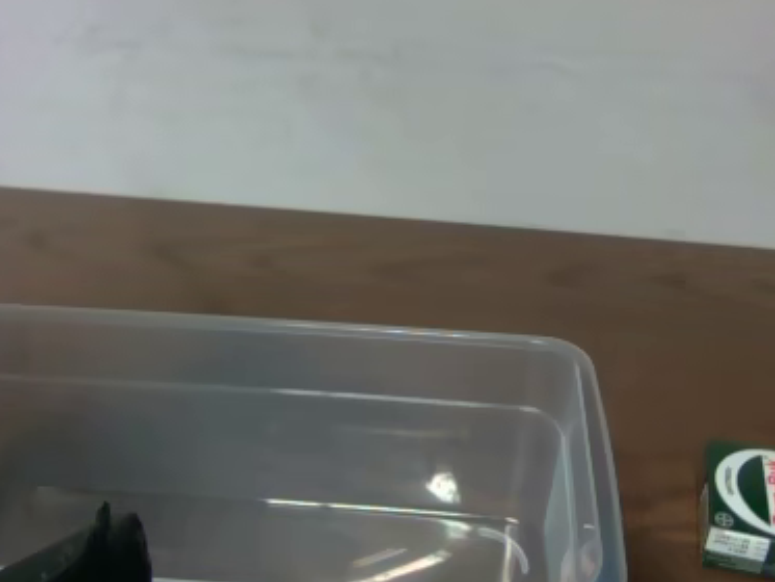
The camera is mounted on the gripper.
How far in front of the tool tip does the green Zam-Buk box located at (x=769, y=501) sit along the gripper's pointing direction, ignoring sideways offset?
Roughly 168 mm.

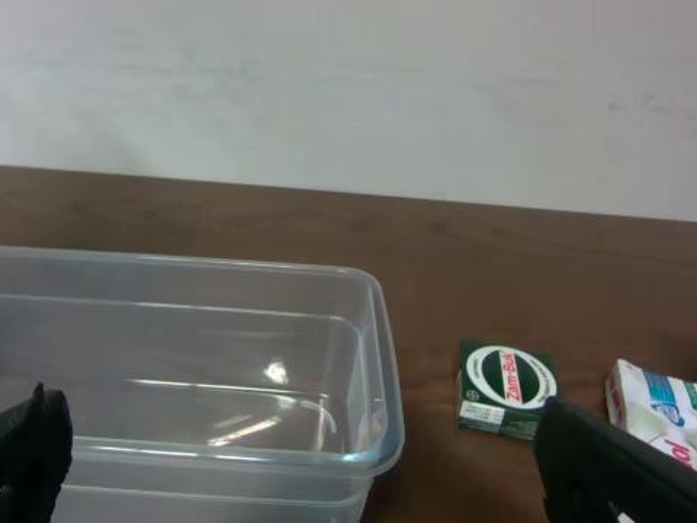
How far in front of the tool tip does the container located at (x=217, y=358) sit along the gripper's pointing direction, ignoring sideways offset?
Roughly 179 mm.

